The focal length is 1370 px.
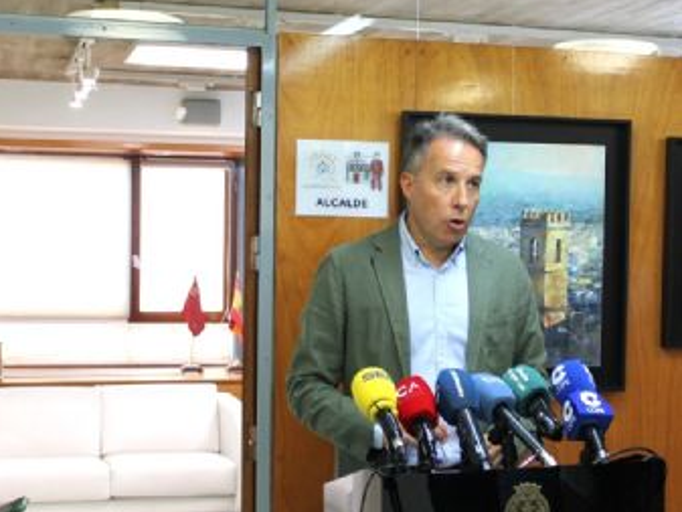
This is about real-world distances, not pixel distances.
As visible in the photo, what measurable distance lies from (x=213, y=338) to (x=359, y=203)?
6.26 meters

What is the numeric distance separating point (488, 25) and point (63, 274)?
22.8 ft

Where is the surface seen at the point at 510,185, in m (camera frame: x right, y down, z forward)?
(0.60, -0.25, 4.78)

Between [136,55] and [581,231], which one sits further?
[136,55]

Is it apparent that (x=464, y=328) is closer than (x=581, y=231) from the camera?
Yes

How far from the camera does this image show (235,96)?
10.1 meters

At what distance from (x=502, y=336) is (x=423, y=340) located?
210 millimetres

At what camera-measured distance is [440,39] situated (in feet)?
15.6

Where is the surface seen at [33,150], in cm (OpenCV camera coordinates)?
(-238, -82, 1086)

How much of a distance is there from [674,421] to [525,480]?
2.66 m

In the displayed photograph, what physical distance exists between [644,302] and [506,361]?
1.48 m

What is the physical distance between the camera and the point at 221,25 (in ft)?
15.1

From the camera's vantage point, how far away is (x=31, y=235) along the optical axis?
11121 mm

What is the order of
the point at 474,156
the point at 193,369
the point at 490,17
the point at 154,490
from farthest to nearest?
1. the point at 193,369
2. the point at 154,490
3. the point at 490,17
4. the point at 474,156

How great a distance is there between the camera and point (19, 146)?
10590mm

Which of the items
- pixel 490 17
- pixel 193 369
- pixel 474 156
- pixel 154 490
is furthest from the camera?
pixel 193 369

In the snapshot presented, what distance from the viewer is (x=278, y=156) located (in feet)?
15.1

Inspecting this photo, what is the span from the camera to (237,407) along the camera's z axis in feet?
26.9

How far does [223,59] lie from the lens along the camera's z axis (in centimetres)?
820

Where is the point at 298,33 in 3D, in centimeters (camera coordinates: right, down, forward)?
(-14, -75, 464)

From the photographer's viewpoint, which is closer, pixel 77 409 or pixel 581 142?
pixel 581 142

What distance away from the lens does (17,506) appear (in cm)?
215

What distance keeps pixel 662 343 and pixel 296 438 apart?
4.55 feet
